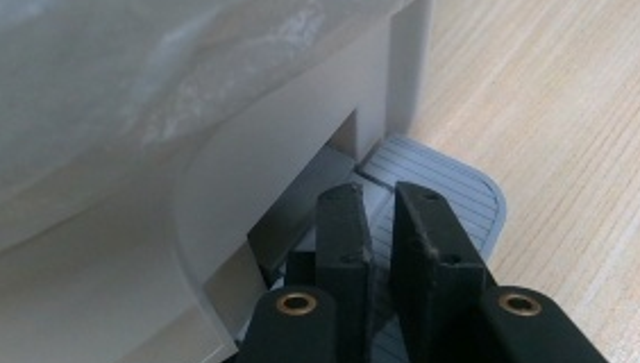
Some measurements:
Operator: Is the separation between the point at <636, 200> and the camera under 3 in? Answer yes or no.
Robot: no
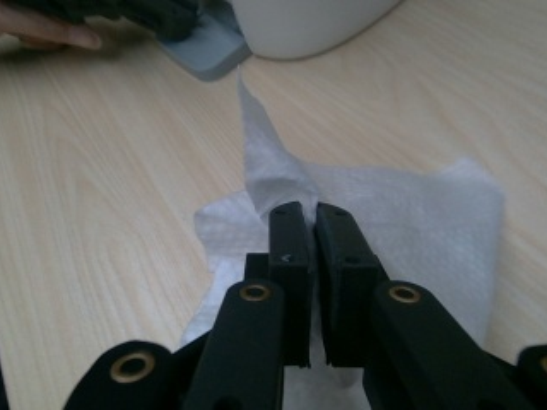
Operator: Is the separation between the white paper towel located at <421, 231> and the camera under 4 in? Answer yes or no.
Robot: no
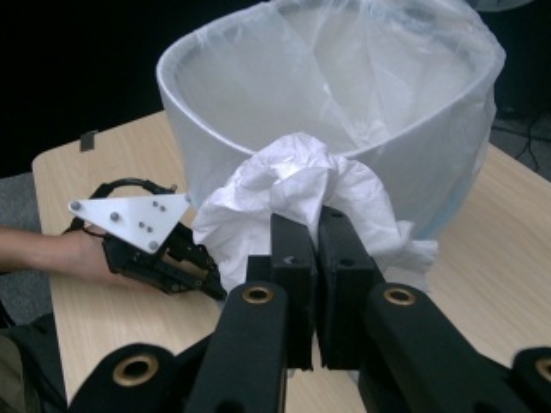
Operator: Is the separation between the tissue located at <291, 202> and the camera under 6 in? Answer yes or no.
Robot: yes
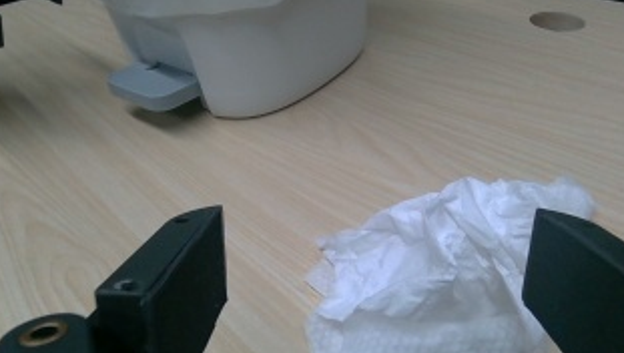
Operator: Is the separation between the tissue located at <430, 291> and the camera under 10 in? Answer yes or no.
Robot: yes
